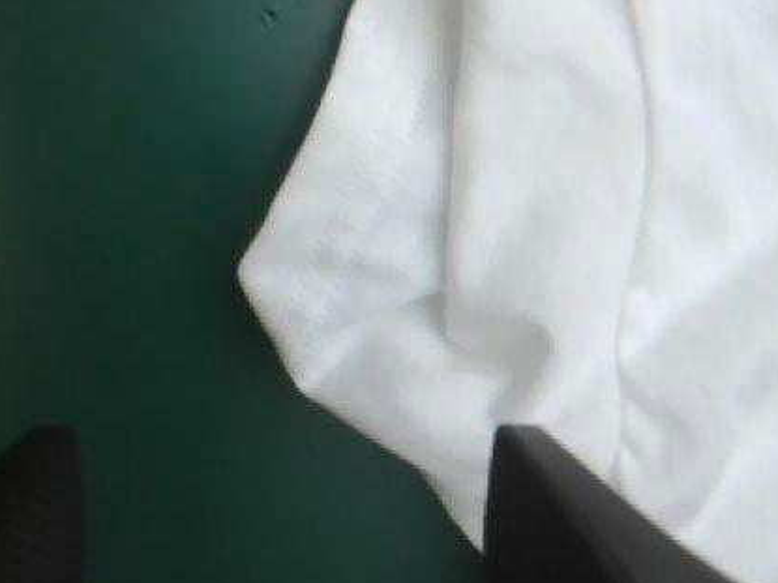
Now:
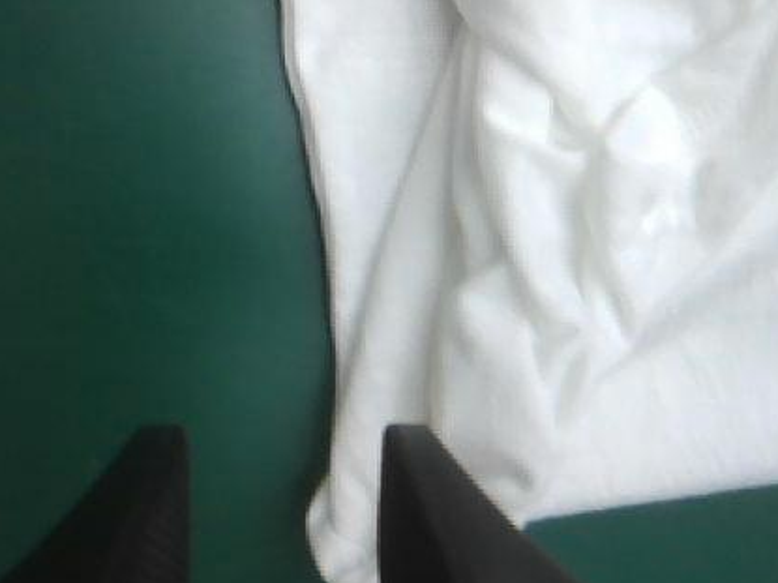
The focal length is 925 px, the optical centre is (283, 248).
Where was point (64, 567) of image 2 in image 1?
on the gripper
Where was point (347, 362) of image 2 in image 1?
hidden
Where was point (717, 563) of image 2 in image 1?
out of view
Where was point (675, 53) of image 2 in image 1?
out of view
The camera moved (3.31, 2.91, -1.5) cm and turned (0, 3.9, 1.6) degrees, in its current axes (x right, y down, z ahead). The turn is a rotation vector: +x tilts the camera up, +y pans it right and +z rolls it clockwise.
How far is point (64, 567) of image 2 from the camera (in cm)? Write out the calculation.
In image 1: it moves with the camera, so can't triangulate
Depth ≈ 8.3 cm
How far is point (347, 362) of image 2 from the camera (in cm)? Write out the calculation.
In image 1: hidden, so can't triangulate
Depth ≈ 23.3 cm
